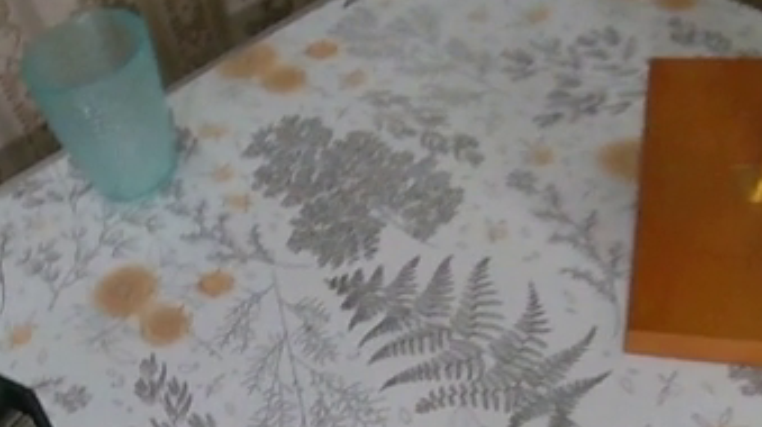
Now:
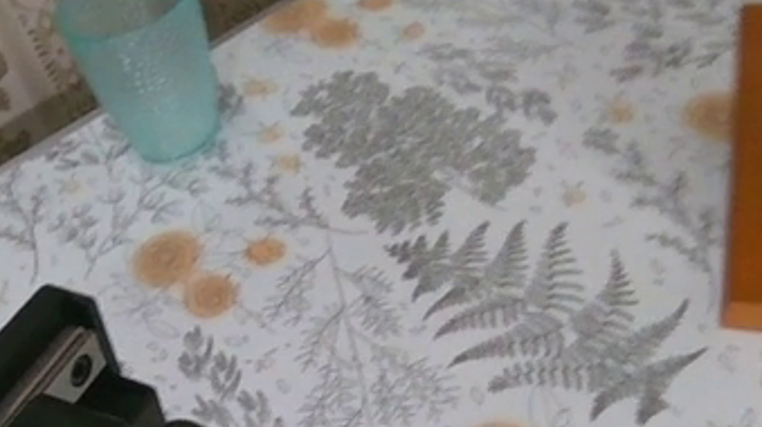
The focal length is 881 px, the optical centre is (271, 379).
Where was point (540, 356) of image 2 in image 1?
[462, 379]
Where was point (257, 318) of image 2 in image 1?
[207, 346]
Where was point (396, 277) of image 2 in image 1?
[335, 308]
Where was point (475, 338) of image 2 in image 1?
[404, 363]
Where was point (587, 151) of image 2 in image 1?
[510, 192]
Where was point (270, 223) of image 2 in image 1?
[221, 258]
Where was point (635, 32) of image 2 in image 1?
[556, 81]
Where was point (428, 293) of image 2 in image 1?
[363, 322]
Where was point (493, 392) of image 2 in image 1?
[419, 412]
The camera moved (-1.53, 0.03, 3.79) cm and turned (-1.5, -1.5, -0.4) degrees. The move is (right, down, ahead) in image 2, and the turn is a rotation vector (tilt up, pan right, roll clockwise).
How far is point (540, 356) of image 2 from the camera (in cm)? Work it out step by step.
Same point in image 1: (462, 379)
Lens distortion: small
Corrected for the turn = (462, 379) rotated by (1.5, 1.5, 0.4) degrees = (486, 357)
Shift in x = 486 − 540 = -54 px
Pixels from centre = 486 − 271 = 215 px
Depth = (focal length × move right − pixels from centre × move ahead) ÷ shift = (881 × (-1.53) − 215 × 3.79) ÷ (-54) = (-1347.93 − 814.85) ÷ (-54) = -2162.78 ÷ (-54) = 40.1 cm
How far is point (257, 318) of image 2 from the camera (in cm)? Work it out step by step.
Same point in image 1: (207, 346)
Lens distortion: small
Corrected for the turn = (207, 346) rotated by (1.5, 1.5, 0.4) degrees = (230, 323)
Shift in x = 230 − 257 = -27 px
Pixels from centre = 230 − 271 = -41 px
Depth = (focal length × move right − pixels from centre × move ahead) ÷ shift = (881 × (-1.53) − (-41) × 3.79) ÷ (-27) = (-1347.93 − (-155.39)) ÷ (-27) = -1192.54 ÷ (-27) = 44.2 cm
